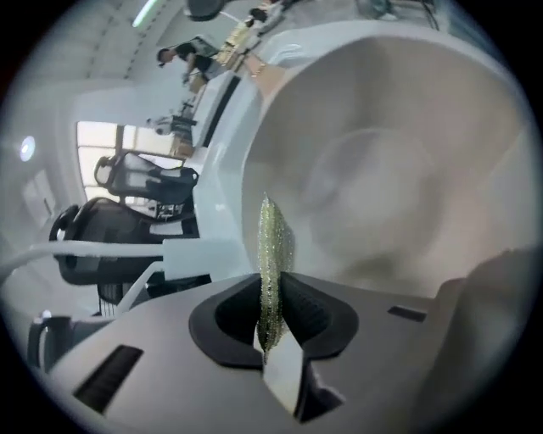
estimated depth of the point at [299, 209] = 21 cm
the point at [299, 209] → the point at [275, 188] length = 5 cm
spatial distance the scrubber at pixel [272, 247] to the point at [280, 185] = 13 cm
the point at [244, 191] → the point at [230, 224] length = 7 cm
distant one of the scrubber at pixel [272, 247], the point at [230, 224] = the point at [230, 224]
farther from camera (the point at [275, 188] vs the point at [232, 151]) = the point at [232, 151]
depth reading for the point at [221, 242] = 19 cm
